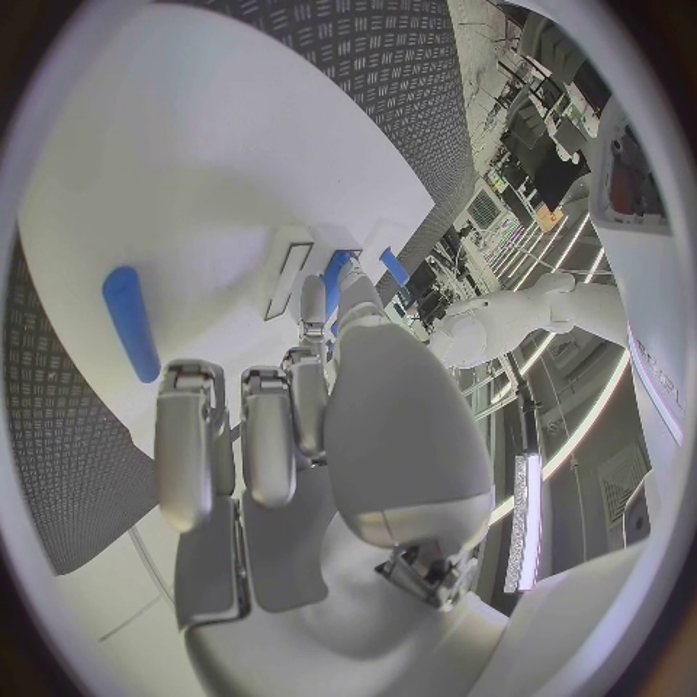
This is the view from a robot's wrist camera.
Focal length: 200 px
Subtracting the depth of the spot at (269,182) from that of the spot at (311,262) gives 5.2 cm.
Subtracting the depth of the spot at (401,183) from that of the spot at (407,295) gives 185.2 cm.
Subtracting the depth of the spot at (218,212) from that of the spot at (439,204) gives 22.4 cm.
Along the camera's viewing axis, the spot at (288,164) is 7.2 cm out.
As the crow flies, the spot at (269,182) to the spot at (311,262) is 5.5 cm.
